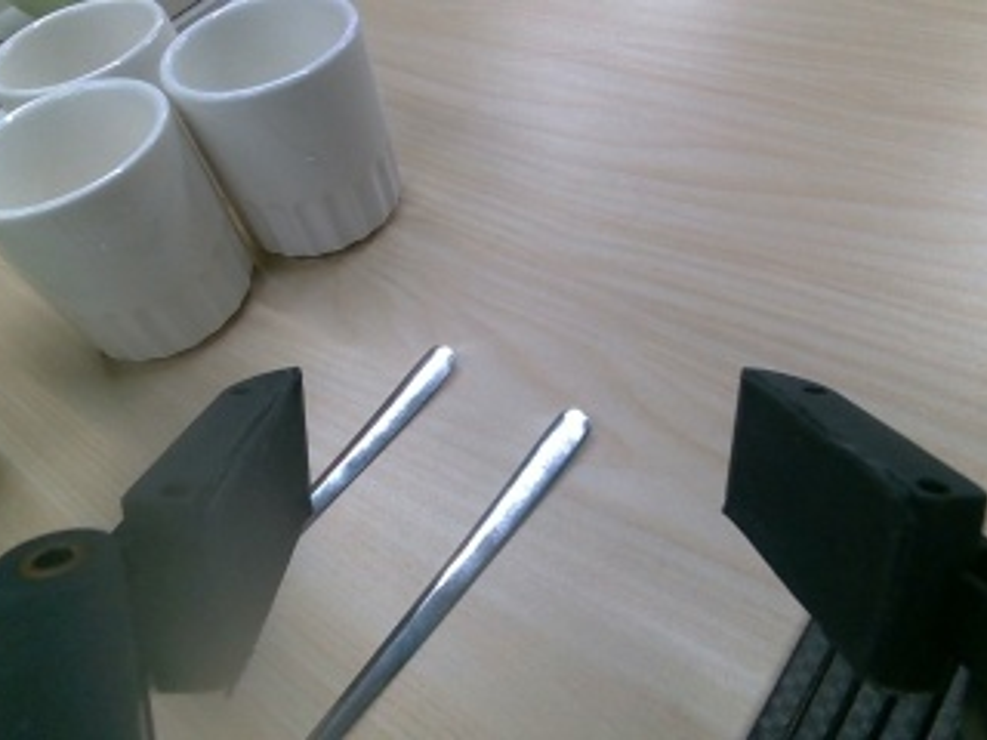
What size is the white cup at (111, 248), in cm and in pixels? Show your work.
Real span ≈ 8.5 cm
Edges: (35, 104), (167, 352)
Apparent span = √((167 − 35)² + (352 − 104)²) = 281 px
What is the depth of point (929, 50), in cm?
25.8
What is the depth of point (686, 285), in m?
0.208
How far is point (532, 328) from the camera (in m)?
0.208
